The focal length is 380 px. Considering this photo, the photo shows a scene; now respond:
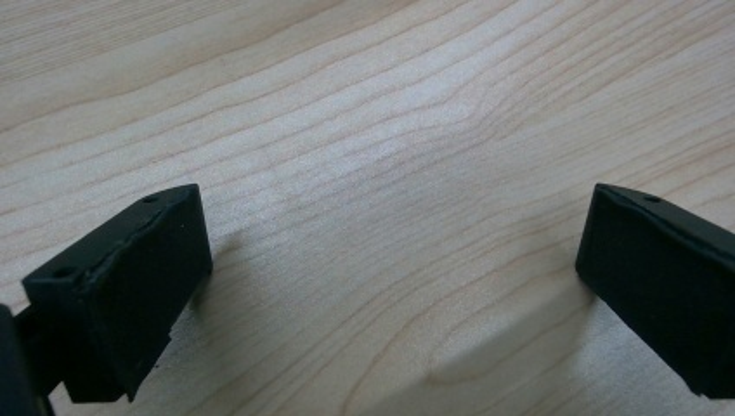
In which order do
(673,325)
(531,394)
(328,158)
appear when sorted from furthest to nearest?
(328,158) → (531,394) → (673,325)

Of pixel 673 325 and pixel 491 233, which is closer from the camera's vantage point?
pixel 673 325

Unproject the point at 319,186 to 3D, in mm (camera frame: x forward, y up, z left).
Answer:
(104, 6, 13)

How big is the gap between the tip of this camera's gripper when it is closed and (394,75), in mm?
44

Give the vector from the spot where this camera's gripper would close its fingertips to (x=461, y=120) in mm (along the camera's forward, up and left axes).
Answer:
(1, 28, -18)

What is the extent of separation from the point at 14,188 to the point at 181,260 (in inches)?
2.69

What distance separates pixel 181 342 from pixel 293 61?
87 mm

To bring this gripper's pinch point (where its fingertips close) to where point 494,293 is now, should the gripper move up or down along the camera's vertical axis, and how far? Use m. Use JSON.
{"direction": "down", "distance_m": 0.019}

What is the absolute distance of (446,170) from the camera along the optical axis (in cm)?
10.6

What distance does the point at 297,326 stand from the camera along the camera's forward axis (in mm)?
91

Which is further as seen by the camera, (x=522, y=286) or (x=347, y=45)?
(x=347, y=45)

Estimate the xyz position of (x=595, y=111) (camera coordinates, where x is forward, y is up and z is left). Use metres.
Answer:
(0.114, 0.030, -0.070)

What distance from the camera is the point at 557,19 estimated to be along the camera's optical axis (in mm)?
128

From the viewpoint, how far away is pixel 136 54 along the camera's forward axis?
0.120 metres

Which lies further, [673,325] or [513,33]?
[513,33]

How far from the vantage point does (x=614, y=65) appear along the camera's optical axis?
12.1 cm

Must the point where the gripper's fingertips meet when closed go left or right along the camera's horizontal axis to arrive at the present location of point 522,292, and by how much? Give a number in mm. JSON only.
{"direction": "right", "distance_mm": 29}

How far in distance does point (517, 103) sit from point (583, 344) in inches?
2.76

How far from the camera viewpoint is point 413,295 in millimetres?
94

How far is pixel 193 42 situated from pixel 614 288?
0.448 feet

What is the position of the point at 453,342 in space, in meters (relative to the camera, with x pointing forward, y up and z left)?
(0.090, -0.032, -0.020)

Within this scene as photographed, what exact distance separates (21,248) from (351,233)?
0.278 feet

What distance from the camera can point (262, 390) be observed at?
8.5 centimetres

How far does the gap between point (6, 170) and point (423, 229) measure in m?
0.117

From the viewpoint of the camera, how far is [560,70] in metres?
0.120

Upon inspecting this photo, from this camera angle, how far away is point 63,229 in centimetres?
9.8

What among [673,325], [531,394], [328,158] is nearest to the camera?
[673,325]
